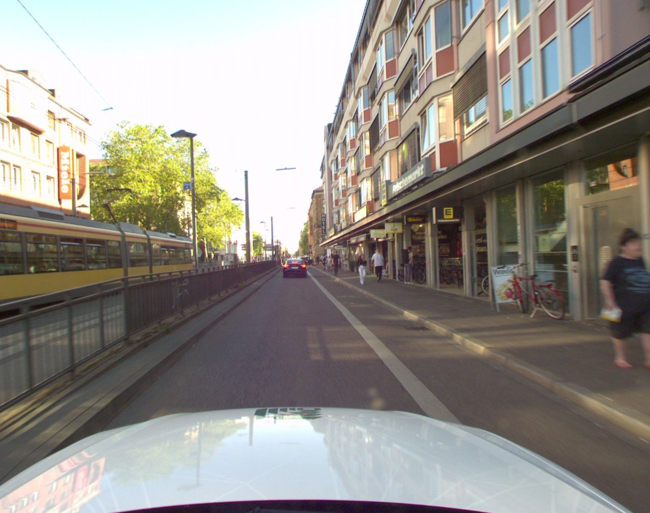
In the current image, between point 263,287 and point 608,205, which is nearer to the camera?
point 608,205

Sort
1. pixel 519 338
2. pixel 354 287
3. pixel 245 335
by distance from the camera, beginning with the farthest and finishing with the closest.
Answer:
pixel 354 287 → pixel 245 335 → pixel 519 338

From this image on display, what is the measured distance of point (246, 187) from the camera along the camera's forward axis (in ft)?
76.3

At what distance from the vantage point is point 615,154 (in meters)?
7.37

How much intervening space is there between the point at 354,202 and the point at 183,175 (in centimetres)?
2867

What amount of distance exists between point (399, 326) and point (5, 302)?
1054 cm

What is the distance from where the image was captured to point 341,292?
64.1 ft

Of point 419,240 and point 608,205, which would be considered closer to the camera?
point 608,205

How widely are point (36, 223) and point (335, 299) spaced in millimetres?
10664

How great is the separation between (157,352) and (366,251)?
972 inches

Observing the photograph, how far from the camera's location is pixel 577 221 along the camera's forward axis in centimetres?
807

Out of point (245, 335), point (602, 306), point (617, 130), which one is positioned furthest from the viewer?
point (245, 335)

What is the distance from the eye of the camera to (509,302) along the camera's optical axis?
32.7 feet

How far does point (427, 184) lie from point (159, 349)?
1093 cm

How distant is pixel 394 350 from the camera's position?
22.3 feet

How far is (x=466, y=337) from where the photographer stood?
7412 mm

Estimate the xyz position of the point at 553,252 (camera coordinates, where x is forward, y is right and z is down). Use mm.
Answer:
(9417, 4907, -89)

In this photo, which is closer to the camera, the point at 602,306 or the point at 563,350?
the point at 602,306

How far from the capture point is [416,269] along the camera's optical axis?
62.1 ft

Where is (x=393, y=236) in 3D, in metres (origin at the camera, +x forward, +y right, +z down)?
(22.12, 3.53, -1.02)

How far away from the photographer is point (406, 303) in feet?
43.2

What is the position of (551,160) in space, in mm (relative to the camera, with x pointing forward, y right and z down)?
(7711, 3996, -1700)

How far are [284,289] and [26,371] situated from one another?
57.7 ft
